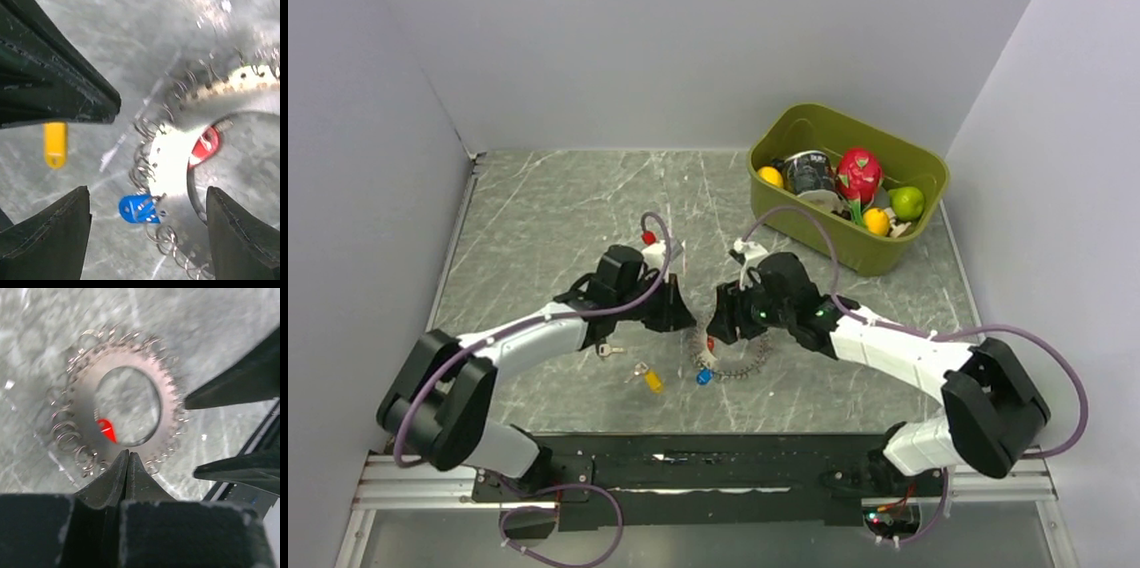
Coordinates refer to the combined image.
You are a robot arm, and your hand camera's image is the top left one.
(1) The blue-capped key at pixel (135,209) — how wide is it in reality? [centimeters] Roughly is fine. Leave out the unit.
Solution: 2
